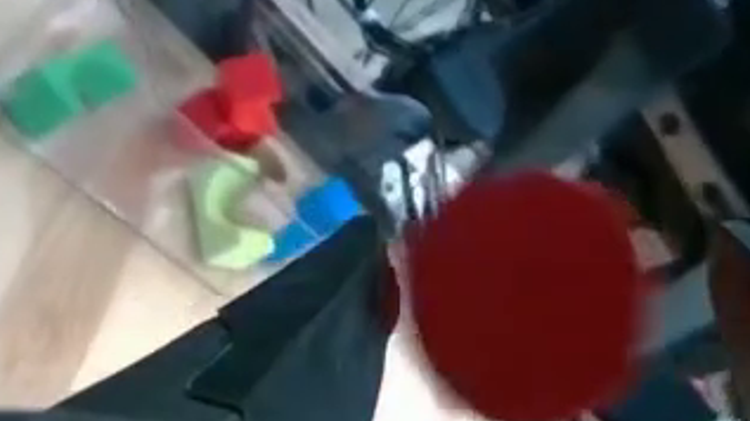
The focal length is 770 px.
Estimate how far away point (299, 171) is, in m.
0.514
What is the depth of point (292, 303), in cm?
7.7
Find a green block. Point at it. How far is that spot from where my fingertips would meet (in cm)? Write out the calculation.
Where the fingertips would meet: pixel (568, 250), depth ≈ 10.9 cm
Green block: pixel (41, 102), depth ≈ 36.9 cm
Ahead = object depth - fingertip depth = 36.9 - 10.9 = 26.0 cm
Right of the fingertips ≈ -22.8 cm
Down from the fingertips ≈ -2.6 cm
Total distance = sqrt(ahead^2 + right^2 + down^2) = sqrt(26.0^2 + (-22.8)^2 + (-2.6)^2) = 34.7 cm
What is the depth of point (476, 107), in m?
0.575
